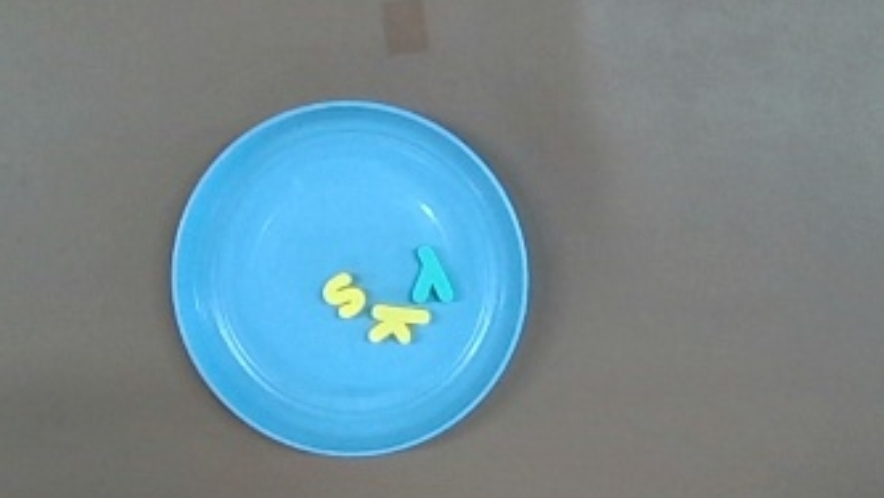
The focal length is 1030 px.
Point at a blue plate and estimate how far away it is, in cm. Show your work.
Pixel: (337, 189)
Edges: (173, 278), (528, 278)
Size in the image = 528 − 173 = 355 px
Real size ≈ 19.8 cm
Distance from the camera = focal length × real size / size in the image = 1030 × 19.8 / 355 = 57.4 cm
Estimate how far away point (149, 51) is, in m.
0.578
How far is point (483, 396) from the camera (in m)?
0.578
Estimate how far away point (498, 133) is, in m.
0.582
